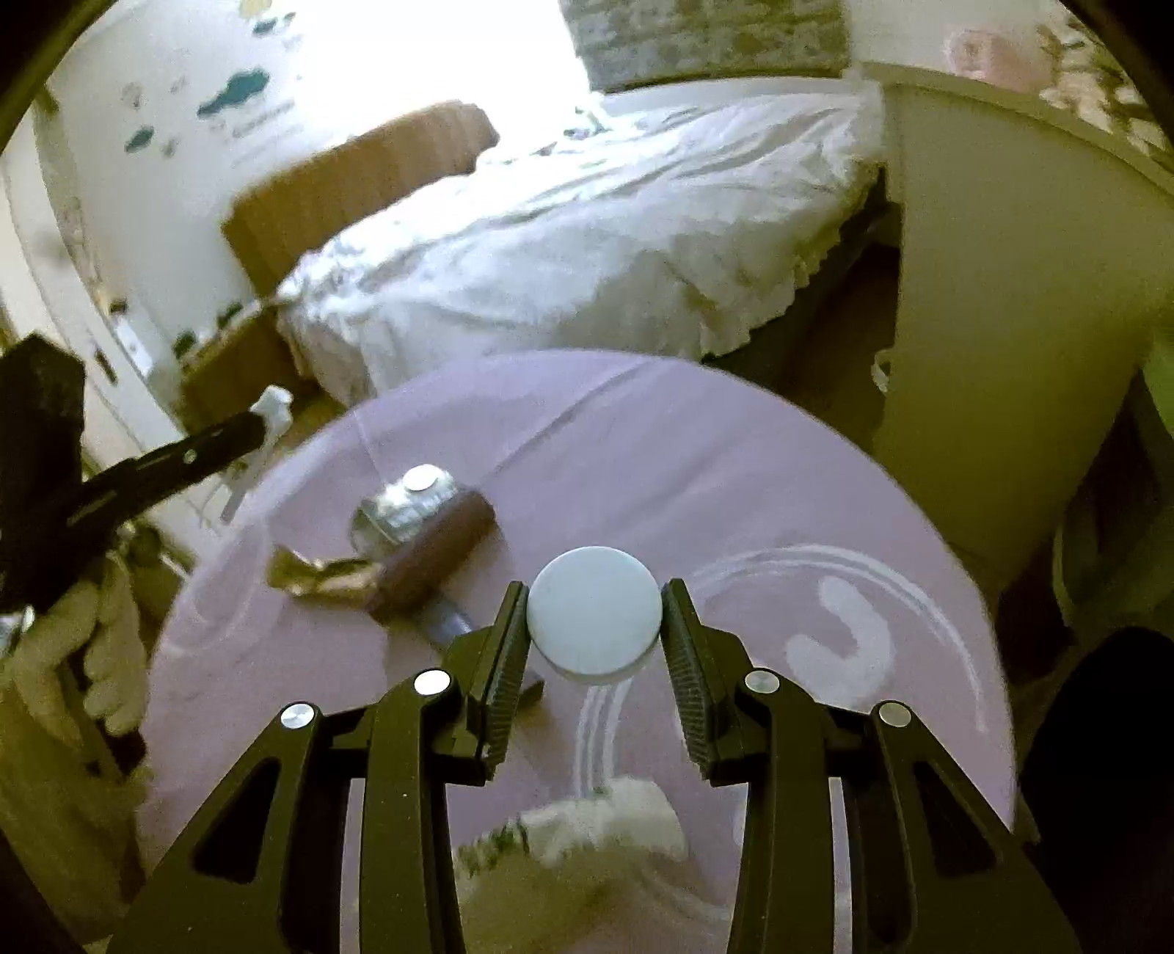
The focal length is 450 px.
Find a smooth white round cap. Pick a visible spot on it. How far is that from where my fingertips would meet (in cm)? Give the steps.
Where the fingertips would meet: at (591, 614), depth ~ 12.9 cm
Smooth white round cap: at (593, 621), depth ~ 11.4 cm
Forward = object depth - fingertip depth = 11.4 - 12.9 = -1.5 cm
Right of the fingertips ~ 0.0 cm
Down from the fingertips ~ -0.2 cm
Distance = sqrt(forward**2 + right**2 + down**2) = sqrt((-1.5)**2 + 0.0**2 + (-0.2)**2) = 1.5 cm
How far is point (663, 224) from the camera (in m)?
0.64
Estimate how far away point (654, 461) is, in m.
0.24
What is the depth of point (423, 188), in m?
1.89
